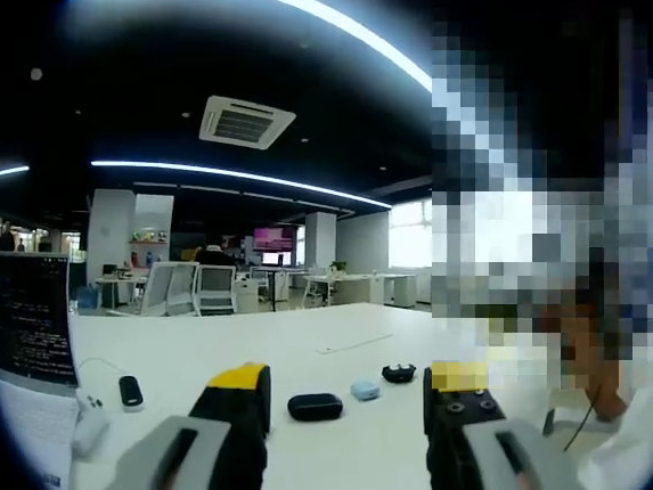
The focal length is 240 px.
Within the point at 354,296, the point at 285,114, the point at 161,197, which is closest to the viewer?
the point at 285,114

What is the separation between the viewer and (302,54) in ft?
5.001

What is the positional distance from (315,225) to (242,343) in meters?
5.423

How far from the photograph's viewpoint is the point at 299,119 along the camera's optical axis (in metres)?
2.529

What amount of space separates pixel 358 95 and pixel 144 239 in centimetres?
355.3

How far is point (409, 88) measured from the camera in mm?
1926

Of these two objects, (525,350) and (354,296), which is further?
(354,296)

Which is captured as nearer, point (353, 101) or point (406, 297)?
point (353, 101)

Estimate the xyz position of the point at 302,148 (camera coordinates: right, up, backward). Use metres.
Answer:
(-0.360, 1.381, -3.263)

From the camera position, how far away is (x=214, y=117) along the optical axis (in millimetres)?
1992

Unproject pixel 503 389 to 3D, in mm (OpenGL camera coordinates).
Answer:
(351, -291, -321)

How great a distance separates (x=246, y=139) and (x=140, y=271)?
251.0 cm

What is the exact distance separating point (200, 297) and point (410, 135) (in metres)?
3.241

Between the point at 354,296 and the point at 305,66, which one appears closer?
the point at 305,66

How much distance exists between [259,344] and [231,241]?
549.2 cm

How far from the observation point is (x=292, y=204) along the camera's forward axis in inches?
231.92

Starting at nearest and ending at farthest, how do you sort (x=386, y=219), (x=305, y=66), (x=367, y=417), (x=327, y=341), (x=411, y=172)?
(x=367, y=417)
(x=327, y=341)
(x=305, y=66)
(x=411, y=172)
(x=386, y=219)

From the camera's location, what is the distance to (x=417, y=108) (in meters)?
2.244

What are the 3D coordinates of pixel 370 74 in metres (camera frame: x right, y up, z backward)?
(0.371, 1.577, -1.787)

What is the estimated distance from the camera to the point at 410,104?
2.178 meters

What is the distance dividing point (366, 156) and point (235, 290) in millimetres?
2696

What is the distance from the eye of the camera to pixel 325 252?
6051mm

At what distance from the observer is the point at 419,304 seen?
15.689ft
